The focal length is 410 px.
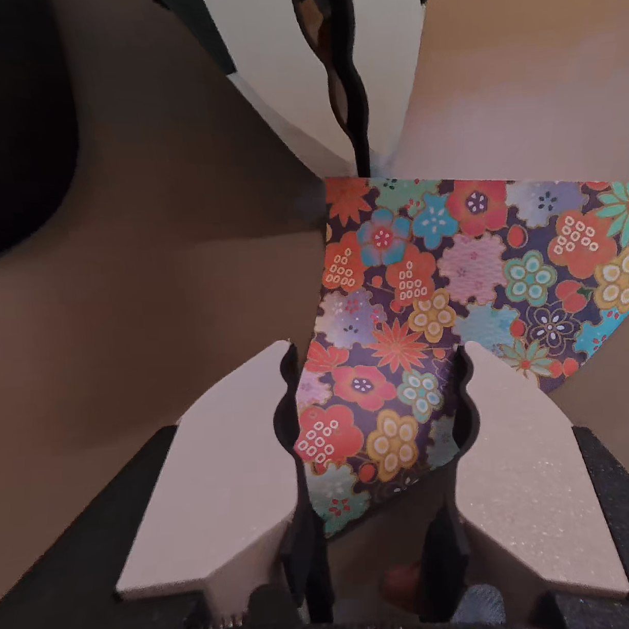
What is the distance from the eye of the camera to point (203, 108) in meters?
0.189

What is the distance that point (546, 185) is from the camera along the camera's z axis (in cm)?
13.3

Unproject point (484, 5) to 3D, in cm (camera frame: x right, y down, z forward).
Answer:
(7.7, -13.1, 19.1)

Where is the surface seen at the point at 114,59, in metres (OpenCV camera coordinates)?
(-0.076, -0.099, 0.201)

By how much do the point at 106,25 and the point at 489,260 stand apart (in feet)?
0.608

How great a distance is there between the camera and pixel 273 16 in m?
0.125

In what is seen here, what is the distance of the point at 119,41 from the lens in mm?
203

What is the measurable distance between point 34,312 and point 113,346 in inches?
1.23

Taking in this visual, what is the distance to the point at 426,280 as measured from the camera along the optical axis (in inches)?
5.73

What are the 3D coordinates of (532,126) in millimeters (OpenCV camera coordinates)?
(91, -75, 169)

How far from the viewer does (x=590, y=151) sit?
0.531 feet

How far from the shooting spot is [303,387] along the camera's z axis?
137mm

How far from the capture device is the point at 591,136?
164mm

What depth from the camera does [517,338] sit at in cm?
13.5
